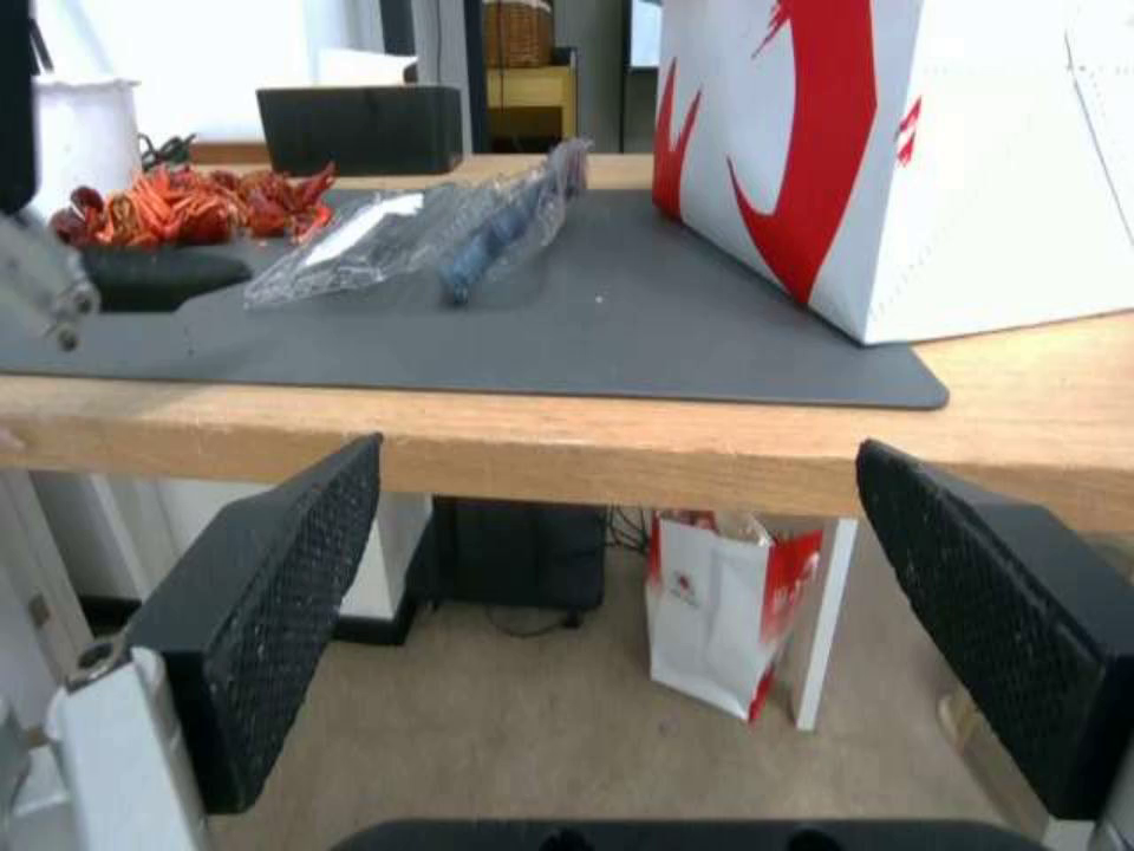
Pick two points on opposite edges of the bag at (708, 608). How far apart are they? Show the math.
Real size ≈ 26.6 cm
Opposite edges: (646, 594), (789, 628)
Apparent size = √((789 − 646)² + (628 − 594)²) = 147 px
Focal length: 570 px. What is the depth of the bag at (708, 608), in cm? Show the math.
Depth = focal length × real size ÷ apparent size = 570 × 26.6 ÷ 147 = 103.1 cm
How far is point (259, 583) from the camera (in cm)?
8.2
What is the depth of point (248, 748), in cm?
7.9
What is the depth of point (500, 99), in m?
2.206
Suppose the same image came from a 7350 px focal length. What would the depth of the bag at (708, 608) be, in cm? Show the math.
Depth = focal length × real size ÷ apparent size = 7350 × 26.6 ÷ 147 = 1330.0 cm
